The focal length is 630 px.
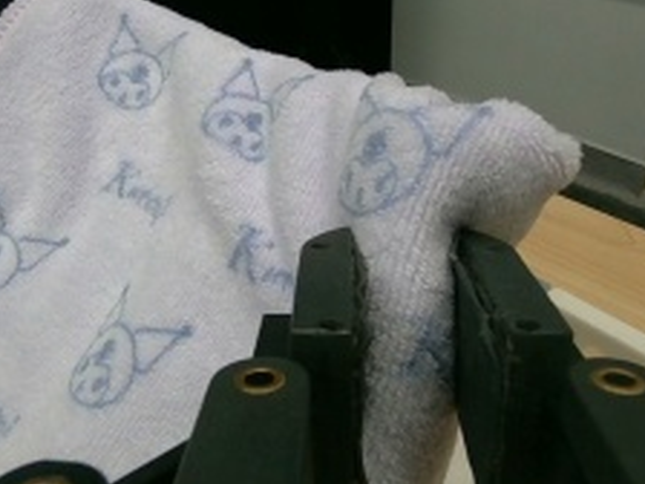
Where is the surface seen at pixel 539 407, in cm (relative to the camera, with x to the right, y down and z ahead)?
(2.6, 2.0, 7.3)

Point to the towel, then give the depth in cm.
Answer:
(102,254), 13.9 cm

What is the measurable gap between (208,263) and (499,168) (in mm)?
58

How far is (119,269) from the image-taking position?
0.14m

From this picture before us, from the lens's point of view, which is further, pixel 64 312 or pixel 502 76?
pixel 502 76

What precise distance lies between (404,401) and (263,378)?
0.03 m

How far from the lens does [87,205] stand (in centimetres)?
15.1

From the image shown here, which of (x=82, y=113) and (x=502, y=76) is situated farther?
(x=502, y=76)

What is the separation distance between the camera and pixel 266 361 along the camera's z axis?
0.242 ft

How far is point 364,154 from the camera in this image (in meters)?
0.11

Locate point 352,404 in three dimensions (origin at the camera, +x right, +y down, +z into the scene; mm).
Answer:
(4, 20, 78)

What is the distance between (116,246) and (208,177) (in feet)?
0.09

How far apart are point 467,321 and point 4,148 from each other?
133 millimetres

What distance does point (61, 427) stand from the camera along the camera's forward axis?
0.11 metres

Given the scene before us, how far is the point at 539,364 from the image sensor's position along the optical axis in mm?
72

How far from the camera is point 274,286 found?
110mm

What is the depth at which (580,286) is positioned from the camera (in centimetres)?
37.2

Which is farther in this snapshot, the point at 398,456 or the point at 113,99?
the point at 113,99
